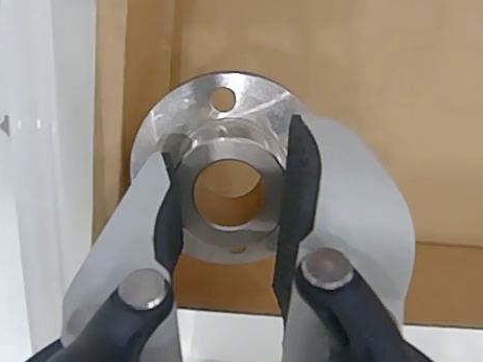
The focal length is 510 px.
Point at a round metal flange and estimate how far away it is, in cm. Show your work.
Position in the image: (216, 117)
Edge pixels: (191, 255), (228, 71)
Apparent size = sqrt((228 - 191)^2 + (255 - 71)^2) = 188 px
Real size ≈ 4.8 cm
Depth = focal length * real size / apparent size = 510 * 4.8 / 188 = 13.0 cm
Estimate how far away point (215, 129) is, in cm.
12.2
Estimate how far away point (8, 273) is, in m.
0.22
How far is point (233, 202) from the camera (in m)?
0.13
